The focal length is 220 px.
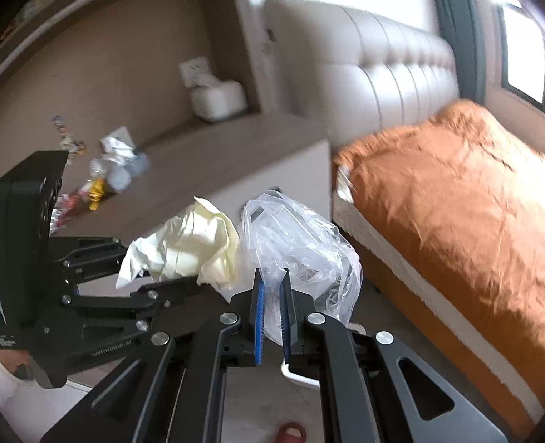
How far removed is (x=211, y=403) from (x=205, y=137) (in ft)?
1.57

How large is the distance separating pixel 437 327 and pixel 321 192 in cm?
59.4

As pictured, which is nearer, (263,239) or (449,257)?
(263,239)

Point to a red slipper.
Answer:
(291, 435)

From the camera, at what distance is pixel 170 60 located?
45.2 cm

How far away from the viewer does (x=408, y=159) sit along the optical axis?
2.239 ft

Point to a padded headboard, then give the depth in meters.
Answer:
(379, 60), 0.613 meters

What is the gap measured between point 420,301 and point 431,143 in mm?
682

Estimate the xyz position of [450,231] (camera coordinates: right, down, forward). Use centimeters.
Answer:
(49.2, 2.7, 45.8)

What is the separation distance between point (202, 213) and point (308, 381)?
56.6 cm

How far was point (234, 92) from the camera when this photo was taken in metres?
0.47

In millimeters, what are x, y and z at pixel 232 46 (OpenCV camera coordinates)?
(-98, -433, 407)

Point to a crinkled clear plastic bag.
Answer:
[301,245]

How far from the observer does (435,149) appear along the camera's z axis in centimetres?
71.1

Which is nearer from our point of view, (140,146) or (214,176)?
(214,176)

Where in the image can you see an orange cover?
(469, 210)

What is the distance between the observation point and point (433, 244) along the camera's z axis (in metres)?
0.46

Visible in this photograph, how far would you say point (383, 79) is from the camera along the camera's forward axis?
2.119ft

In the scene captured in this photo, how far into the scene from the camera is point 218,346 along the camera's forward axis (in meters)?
0.06

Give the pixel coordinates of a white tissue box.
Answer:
(220, 98)

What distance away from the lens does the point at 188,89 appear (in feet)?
1.76

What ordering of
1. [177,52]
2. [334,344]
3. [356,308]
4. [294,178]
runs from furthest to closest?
[356,308]
[177,52]
[294,178]
[334,344]
